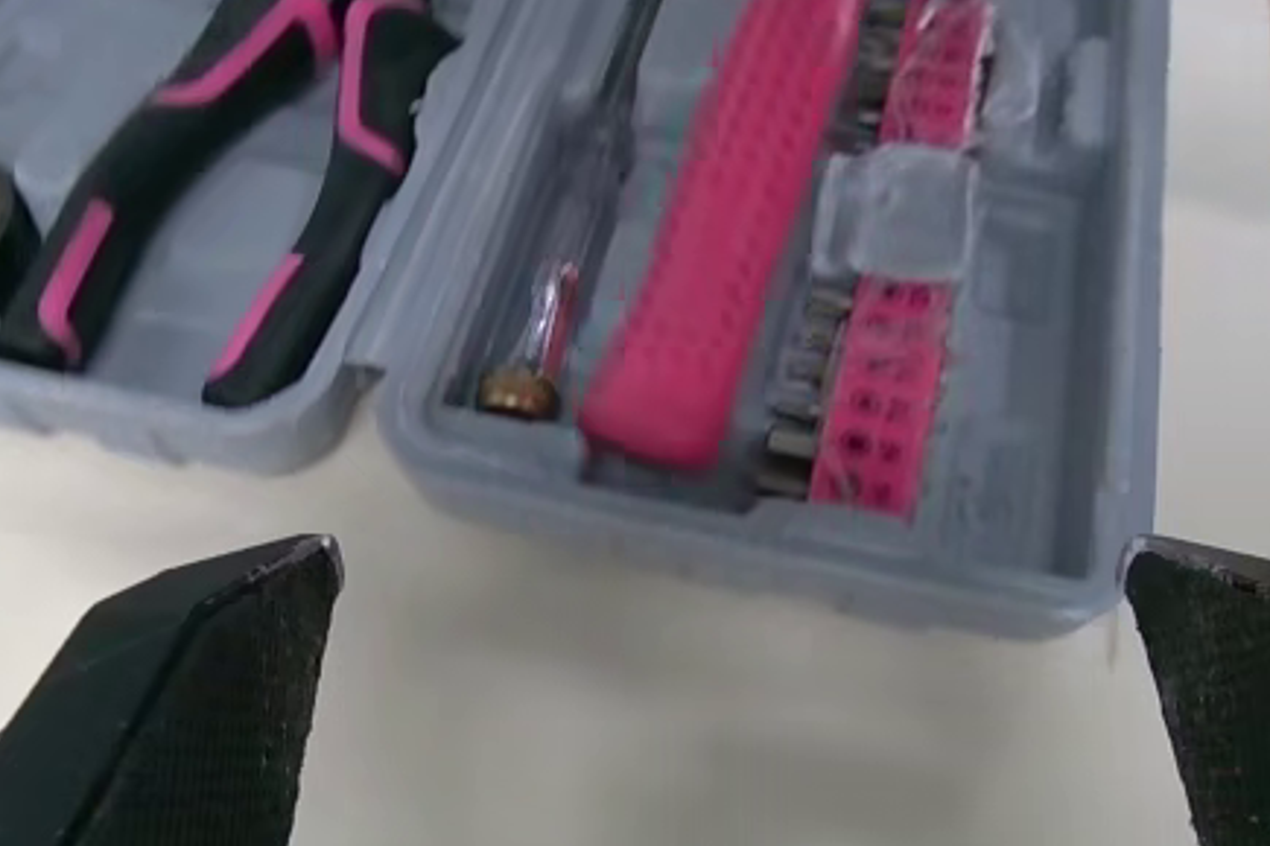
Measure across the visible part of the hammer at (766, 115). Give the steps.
Actual size ≈ 2.2 cm
Edge pixels: (705, 94), (823, 136)
Size in pixels = √((823 - 705)² + (136 - 94)²) = 125 px
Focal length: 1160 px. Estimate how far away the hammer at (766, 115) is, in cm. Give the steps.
Depth = focal length · actual size / size in pixels = 1160 · 2.2 / 125 = 20.4 cm
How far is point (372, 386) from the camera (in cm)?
19.7
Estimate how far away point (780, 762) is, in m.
0.172
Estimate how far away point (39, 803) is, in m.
0.060
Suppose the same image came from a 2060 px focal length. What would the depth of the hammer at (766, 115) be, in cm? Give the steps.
Depth = focal length · actual size / size in pixels = 2060 · 2.2 / 125 = 36.3 cm
